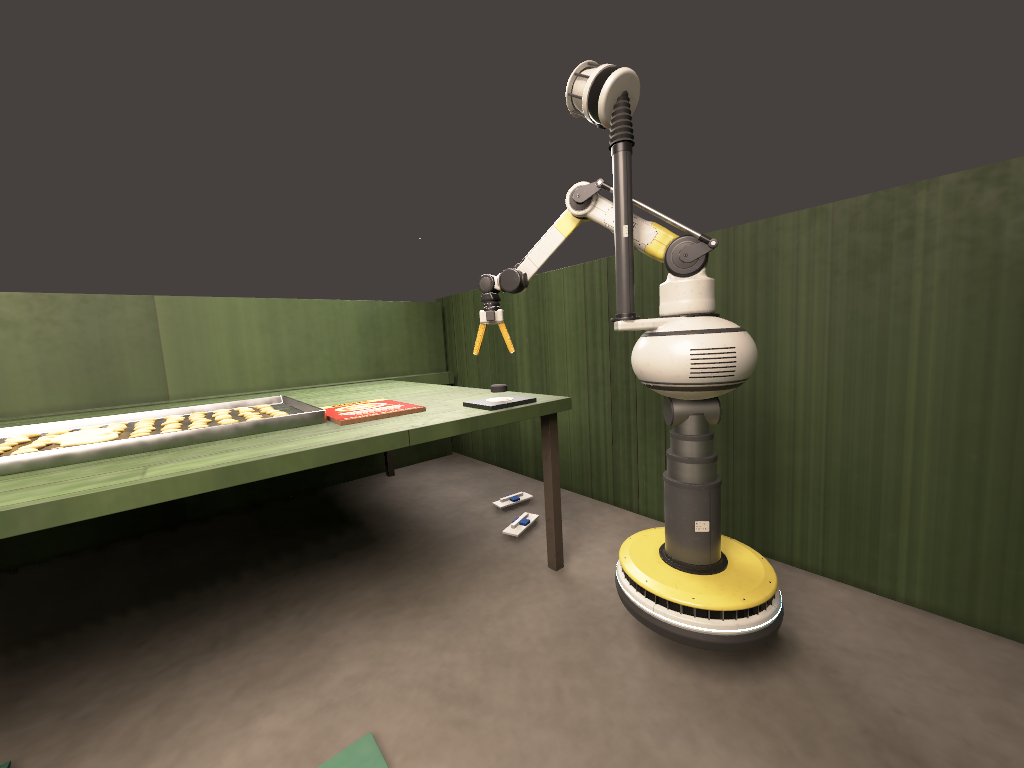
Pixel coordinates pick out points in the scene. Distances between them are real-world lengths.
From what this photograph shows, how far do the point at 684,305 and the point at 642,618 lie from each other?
2.963 ft

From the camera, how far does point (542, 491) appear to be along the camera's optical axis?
254.7cm

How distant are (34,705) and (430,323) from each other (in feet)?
8.913

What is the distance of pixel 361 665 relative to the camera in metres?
1.223

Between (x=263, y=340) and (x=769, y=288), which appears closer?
(x=769, y=288)

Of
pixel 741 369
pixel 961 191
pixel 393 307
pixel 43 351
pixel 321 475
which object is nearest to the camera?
pixel 741 369

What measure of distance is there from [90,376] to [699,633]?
299.4 centimetres

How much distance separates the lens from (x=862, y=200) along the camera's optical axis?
132.2 cm

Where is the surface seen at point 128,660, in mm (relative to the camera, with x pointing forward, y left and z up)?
(1299, 1269, -915)

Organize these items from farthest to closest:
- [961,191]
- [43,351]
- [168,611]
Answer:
[43,351]
[168,611]
[961,191]

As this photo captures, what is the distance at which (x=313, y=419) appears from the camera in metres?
1.287

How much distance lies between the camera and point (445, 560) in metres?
1.794

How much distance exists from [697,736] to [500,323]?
1.288 metres

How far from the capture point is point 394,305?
312.1cm

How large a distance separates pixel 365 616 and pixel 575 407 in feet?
4.975

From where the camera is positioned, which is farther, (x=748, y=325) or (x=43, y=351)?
(x=43, y=351)

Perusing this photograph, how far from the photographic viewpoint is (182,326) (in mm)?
2302

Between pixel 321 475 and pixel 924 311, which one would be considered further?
pixel 321 475

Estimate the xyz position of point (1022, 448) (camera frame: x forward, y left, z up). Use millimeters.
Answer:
(1124, -1462, -185)

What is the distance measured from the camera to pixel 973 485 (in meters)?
1.203

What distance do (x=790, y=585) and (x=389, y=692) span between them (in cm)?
145.6

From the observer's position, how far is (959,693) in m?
1.022

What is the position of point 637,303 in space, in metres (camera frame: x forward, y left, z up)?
(2.007, -0.642, 0.412)
